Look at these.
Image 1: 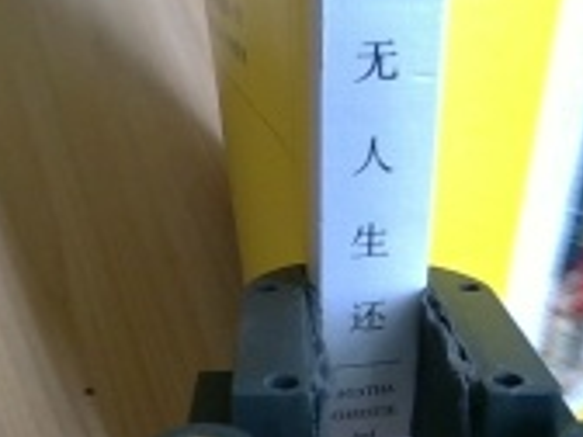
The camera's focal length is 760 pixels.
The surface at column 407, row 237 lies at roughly 90 mm from the camera.
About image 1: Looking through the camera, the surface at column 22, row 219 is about 160 mm away.
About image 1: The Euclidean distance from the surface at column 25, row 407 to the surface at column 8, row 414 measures 4 mm.
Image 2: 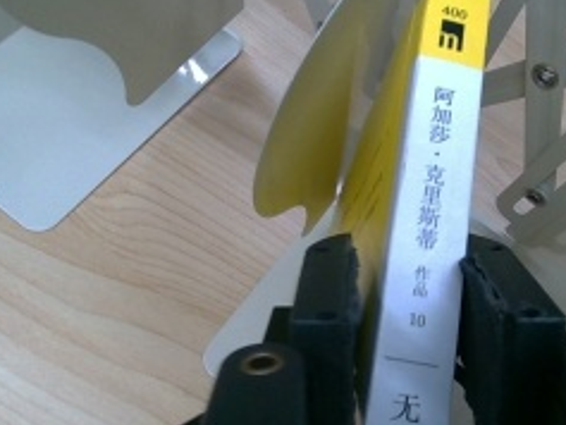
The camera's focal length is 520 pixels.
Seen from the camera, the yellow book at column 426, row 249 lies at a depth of 83 mm.
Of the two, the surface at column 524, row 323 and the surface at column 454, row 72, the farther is the surface at column 454, row 72.
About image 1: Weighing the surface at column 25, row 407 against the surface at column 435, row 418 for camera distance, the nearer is the surface at column 435, row 418.
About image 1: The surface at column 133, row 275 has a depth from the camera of 179 mm.
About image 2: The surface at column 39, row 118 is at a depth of 260 mm.
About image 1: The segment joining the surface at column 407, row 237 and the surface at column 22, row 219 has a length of 100 mm.
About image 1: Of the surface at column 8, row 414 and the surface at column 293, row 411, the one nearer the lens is the surface at column 293, row 411.
